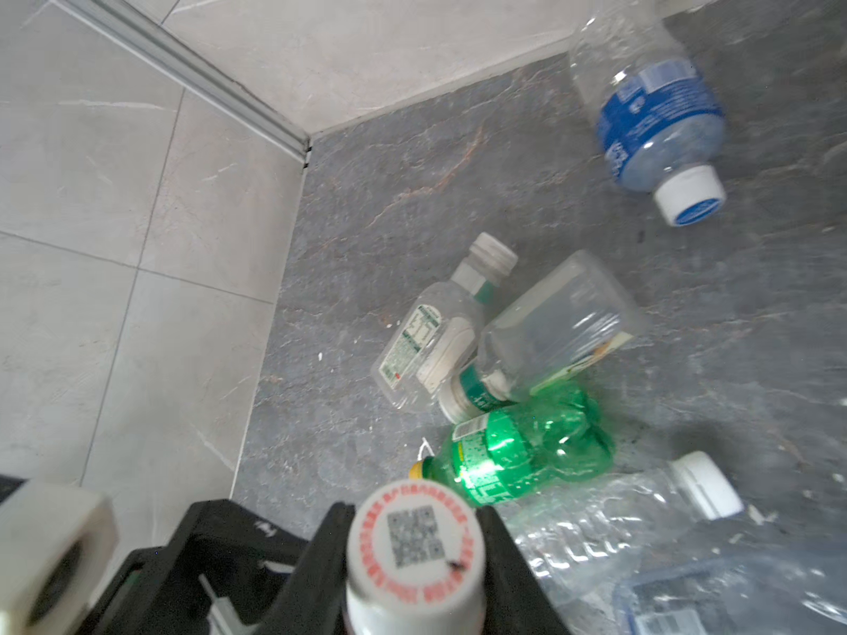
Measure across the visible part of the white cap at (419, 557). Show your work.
Physical size ≈ 2.8 cm
Edge pixels: (347, 557), (485, 557)
Apparent size = 485 - 347 = 138 px
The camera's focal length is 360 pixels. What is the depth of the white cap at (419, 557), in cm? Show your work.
Depth = focal length * physical size / apparent size = 360 * 2.8 / 138 = 7.3 cm
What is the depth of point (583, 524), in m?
0.259
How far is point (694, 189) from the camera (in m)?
0.216
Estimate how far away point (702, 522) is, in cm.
22.0
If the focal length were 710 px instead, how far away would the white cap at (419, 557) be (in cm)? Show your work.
Depth = focal length * physical size / apparent size = 710 * 2.8 / 138 = 14.4 cm
